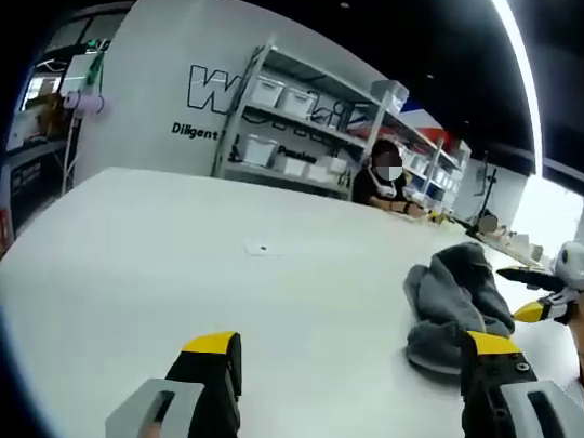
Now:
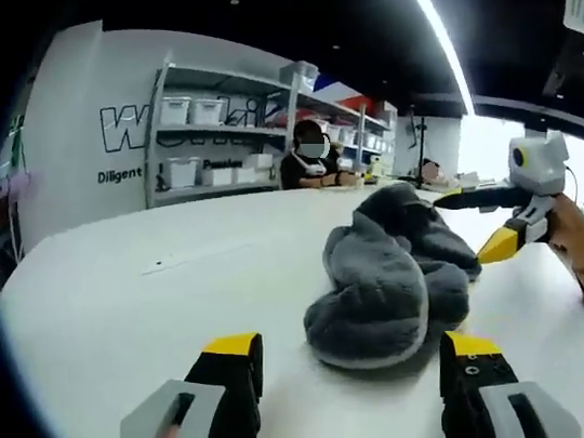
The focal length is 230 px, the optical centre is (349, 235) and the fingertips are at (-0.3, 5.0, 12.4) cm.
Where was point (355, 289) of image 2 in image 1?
[453, 324]
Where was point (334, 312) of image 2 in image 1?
[436, 335]
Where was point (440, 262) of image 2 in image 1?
[494, 319]
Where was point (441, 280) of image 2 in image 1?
[494, 332]
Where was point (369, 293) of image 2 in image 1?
[458, 329]
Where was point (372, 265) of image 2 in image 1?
[456, 309]
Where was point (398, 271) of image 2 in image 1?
[470, 318]
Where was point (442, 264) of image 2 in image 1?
[496, 321]
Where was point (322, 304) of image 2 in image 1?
[426, 327]
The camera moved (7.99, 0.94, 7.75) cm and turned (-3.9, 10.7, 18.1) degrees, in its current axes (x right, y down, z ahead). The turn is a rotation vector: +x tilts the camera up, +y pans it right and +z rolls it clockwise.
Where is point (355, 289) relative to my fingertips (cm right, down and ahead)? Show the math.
Match in image 1: (453, 324)
Lens distortion: too large to triangulate
Depth by eye ≈ 13.9 cm
Right of the camera = (x − centre x) × depth ÷ focal length = (355 − 349) × 13.9 ÷ 230 = 0.4 cm
Down from the camera = (y − centre y) × depth ÷ focal length = (289 − 235) × 13.9 ÷ 230 = 3.3 cm
Offset = (right, down, depth) − fingertips = (0.4, 3.3, 13.9) − (-0.3, 5.0, 12.4) = (0.7, -1.7, 1.5) cm
Would the fingertips close on that exact spot? maybe
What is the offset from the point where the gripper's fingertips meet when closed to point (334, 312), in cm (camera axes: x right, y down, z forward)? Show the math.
Match in image 1: (436, 335)
Lens distortion: too large to triangulate
Depth by eye ≈ 14.1 cm
Right of the camera ≈ -0.9 cm
Down from the camera ≈ 4.9 cm
Offset = (right, down, depth) − fingertips = (-0.9, 4.9, 14.1) − (-0.3, 5.0, 12.4) = (-0.6, -0.1, 1.7) cm
Would the fingertips close on that exact spot? no
